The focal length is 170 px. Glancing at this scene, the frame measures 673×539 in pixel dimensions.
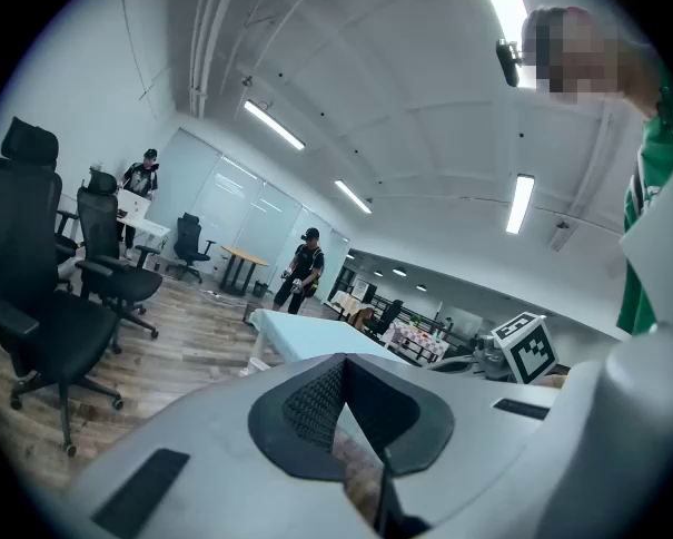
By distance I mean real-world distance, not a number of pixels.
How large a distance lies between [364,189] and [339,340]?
428.5cm

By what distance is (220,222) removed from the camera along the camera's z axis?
298.1 cm

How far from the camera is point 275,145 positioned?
10.618 ft

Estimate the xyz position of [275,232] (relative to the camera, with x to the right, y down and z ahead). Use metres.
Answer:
(-1.453, -0.888, 3.829)

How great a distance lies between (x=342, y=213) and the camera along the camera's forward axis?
5.052 metres

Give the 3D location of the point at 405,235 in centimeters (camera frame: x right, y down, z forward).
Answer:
(190.0, -94.5, 439.1)

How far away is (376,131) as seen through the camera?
2.537 metres

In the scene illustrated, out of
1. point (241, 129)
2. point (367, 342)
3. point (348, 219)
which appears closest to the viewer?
point (367, 342)

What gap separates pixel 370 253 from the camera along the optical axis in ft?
16.591

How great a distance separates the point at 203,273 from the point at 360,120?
4180 mm

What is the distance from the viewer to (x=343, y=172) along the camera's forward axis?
154.34 inches

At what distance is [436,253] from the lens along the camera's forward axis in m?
3.709

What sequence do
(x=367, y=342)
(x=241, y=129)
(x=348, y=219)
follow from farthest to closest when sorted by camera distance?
(x=348, y=219) → (x=241, y=129) → (x=367, y=342)

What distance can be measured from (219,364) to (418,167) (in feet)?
14.049

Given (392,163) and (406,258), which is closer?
(392,163)

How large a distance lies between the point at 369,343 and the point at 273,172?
394.5 cm

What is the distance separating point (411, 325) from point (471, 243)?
2.377 metres

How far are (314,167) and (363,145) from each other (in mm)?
1524

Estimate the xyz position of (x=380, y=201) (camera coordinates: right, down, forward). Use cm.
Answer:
(141.8, -220.6, 508.1)

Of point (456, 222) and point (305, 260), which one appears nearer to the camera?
point (305, 260)

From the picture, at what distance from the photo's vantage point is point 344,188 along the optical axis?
10.839 feet

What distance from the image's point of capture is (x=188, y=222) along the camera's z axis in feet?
7.902
